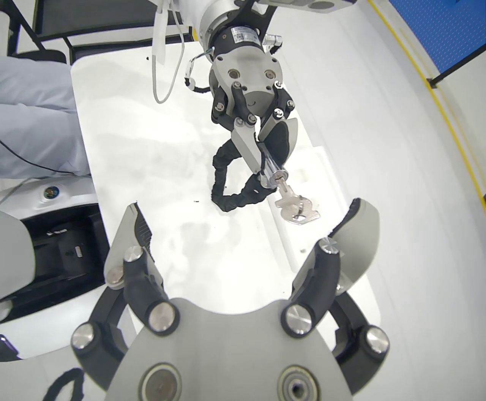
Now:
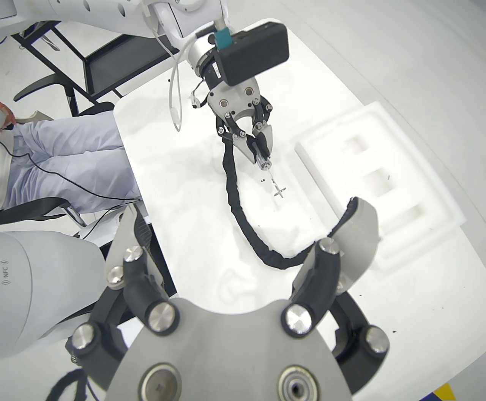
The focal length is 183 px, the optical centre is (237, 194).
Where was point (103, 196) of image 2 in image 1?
[32, 163]
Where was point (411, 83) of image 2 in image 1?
[344, 130]
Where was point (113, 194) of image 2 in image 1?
[45, 162]
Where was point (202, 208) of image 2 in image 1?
[163, 202]
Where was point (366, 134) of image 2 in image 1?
[311, 170]
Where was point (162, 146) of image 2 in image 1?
[127, 126]
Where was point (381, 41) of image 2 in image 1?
[332, 88]
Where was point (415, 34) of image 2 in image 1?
[358, 91]
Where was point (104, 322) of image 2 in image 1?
on the gripper
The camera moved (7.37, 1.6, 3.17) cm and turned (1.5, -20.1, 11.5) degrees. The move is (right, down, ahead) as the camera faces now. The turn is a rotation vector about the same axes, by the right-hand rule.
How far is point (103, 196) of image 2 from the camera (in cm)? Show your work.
Match in image 1: (32, 163)
Lens distortion: too large to triangulate
Estimated depth ~ 63.2 cm
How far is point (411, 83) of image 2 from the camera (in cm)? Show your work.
Match in image 1: (344, 130)
Lens distortion: too large to triangulate
Estimated depth ~ 109.8 cm
